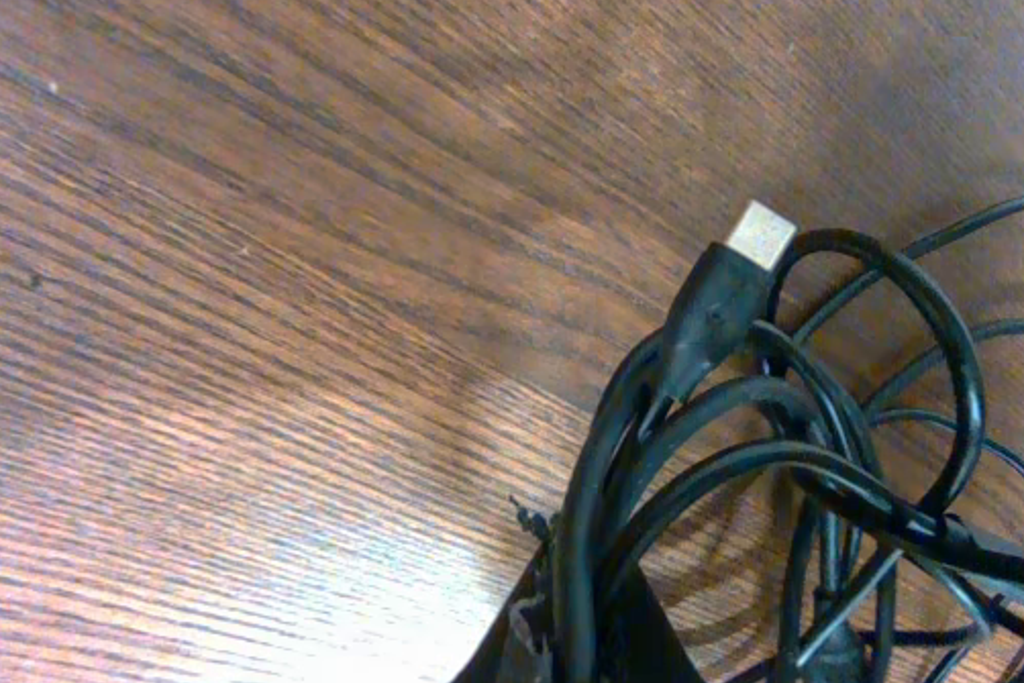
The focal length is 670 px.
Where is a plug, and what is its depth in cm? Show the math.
Location: (717, 306)
Edges: (659, 392), (778, 214)
Apparent size = sqrt((778 - 659)^2 + (392 - 214)^2) = 214 px
Real size ≈ 2.9 cm
Depth = focal length * real size / apparent size = 670 * 2.9 / 214 = 9.1 cm
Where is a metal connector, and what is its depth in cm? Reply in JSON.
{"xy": [763, 233], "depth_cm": 8.9}
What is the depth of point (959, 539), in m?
0.104
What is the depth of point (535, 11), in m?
0.107
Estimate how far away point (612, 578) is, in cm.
8.0
